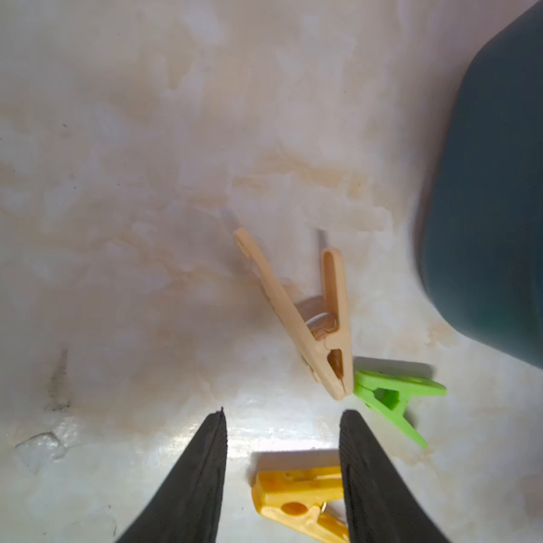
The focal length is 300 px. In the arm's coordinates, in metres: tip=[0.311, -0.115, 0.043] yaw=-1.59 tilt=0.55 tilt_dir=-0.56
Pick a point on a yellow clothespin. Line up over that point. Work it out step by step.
Yellow clothespin: pixel (292, 494)
Going straight down, the gripper lands at: (254, 395)
Error right in the picture ~ 0.013 m
Error up in the picture ~ -0.034 m
Picture right, in the arm's axes = (cos(yaw), sin(yaw)) = (cos(-1.59), sin(-1.59)) = (-0.019, -1.000)
Picture up, in the arm's axes = (-sin(yaw), cos(yaw)) = (1.000, -0.019)
Move = error right * picture right + error up * picture up = 0.013 * (-0.019, -1.000) + (-0.034) * (1.000, -0.019) = (-0.034, -0.012) m
Target = tip + move = (0.311, -0.115) + (-0.034, -0.012) = (0.277, -0.127) m
Length of the move = sqrt((-0.034)**2 + (-0.012)**2) = 0.036 m
Already lined up (within 0.02 m)? 0.036 >= 0.02, so no
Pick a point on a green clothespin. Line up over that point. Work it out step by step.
Green clothespin: pixel (385, 392)
Going straight down, the gripper lands at: (254, 395)
Error right in the picture ~ 0.060 m
Error up in the picture ~ -0.005 m
Picture right, in the arm's axes = (cos(yaw), sin(yaw)) = (cos(-1.59), sin(-1.59)) = (-0.019, -1.000)
Picture up, in the arm's axes = (-sin(yaw), cos(yaw)) = (1.000, -0.019)
Move = error right * picture right + error up * picture up = 0.060 * (-0.019, -1.000) + (-0.005) * (1.000, -0.019) = (-0.006, -0.060) m
Target = tip + move = (0.311, -0.115) + (-0.006, -0.060) = (0.305, -0.175) m
Length of the move = sqrt((-0.006)**2 + (-0.060)**2) = 0.060 m
Already lined up (within 0.02 m)? 0.060 >= 0.02, so no
